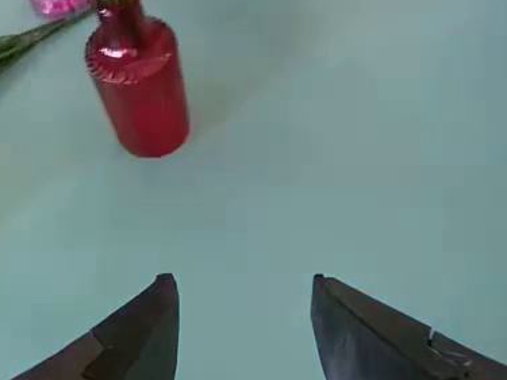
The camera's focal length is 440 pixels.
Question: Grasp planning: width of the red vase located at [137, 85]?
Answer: From the image, the width of the red vase located at [137, 85] is estimated at 55 mm.

